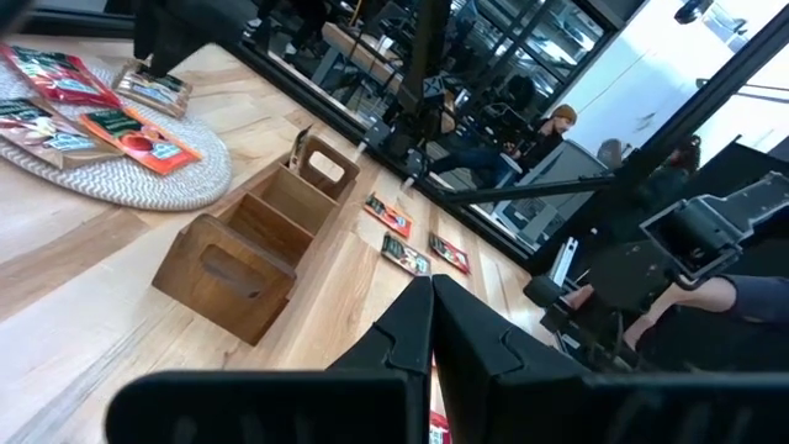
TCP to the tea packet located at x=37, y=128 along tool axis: 181 mm
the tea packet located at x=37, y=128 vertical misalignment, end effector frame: up by 26 mm
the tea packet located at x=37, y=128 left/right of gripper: left
